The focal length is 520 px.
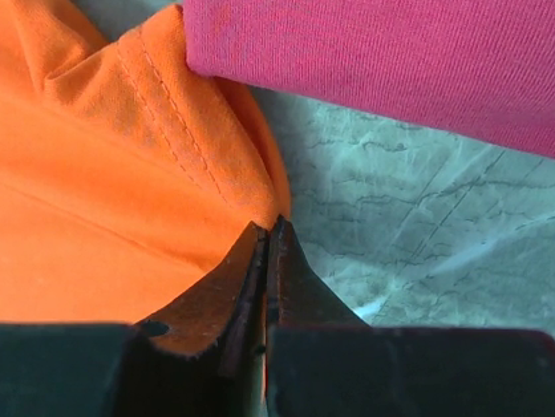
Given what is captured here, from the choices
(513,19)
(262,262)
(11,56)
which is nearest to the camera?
(513,19)

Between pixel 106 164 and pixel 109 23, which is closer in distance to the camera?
pixel 109 23

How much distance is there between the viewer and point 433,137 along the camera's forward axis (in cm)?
12.7

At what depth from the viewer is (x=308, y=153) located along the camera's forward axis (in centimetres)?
14.2

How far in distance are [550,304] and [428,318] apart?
0.033 metres

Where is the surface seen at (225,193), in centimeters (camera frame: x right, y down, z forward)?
(-1.4, -0.4, 13.6)

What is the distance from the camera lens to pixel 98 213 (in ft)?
0.565

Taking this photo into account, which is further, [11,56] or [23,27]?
[11,56]

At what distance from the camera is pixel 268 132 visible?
13.8 cm

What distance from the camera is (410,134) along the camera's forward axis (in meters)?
0.129

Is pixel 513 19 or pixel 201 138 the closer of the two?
pixel 513 19

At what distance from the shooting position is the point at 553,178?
12.1 centimetres

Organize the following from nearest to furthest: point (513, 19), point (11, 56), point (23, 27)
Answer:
point (513, 19) → point (23, 27) → point (11, 56)

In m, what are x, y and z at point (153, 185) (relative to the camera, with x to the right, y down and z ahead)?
(-0.038, -0.007, 0.162)

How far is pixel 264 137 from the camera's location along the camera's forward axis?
0.137m

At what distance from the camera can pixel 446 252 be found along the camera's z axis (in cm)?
14.1

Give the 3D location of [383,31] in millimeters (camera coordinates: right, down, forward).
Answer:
(19, -32, 92)

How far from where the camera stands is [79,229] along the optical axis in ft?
0.609

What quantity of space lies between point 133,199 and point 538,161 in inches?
4.59

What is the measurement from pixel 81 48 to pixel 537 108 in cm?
10.9

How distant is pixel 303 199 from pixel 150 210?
0.050 m

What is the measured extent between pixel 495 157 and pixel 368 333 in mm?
103

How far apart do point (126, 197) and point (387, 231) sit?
8.2cm
